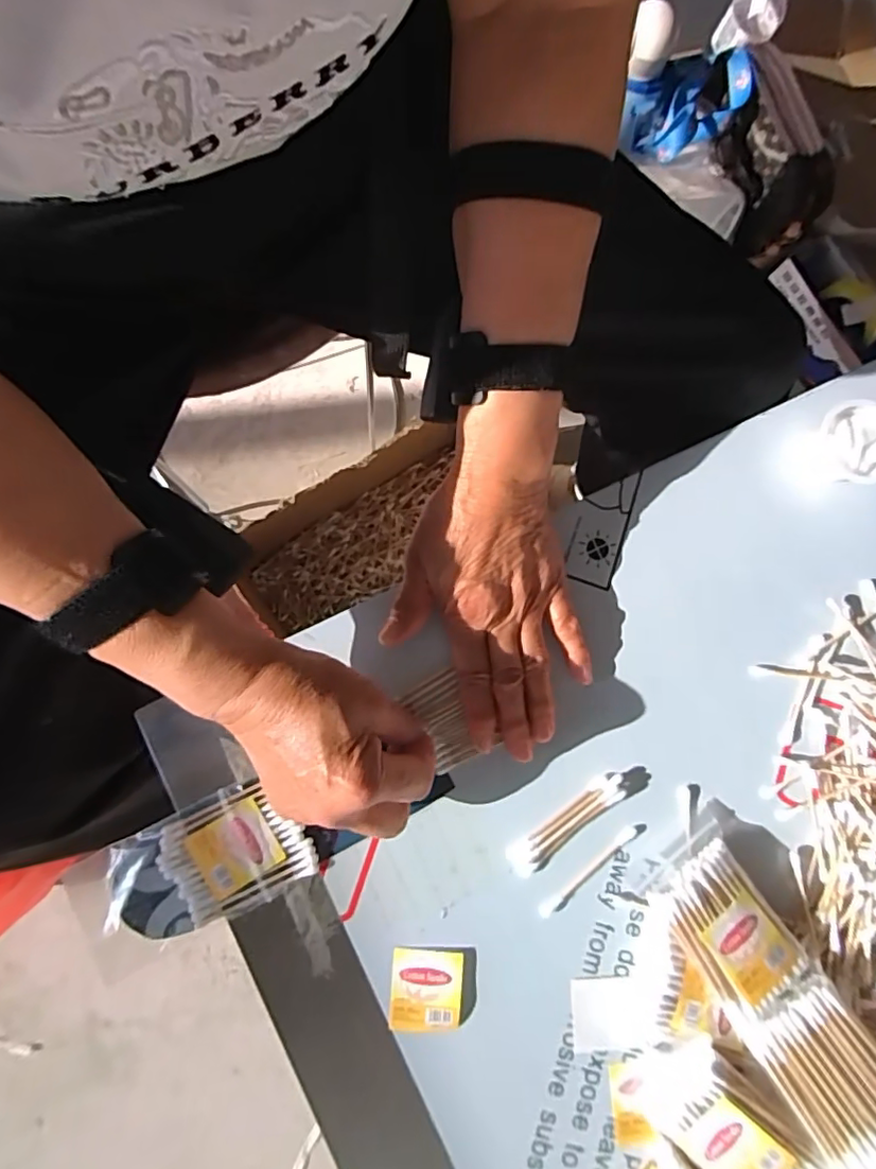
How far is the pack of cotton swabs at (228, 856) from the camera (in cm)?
33.9
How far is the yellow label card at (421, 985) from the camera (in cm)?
33.8
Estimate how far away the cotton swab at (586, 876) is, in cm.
35.5
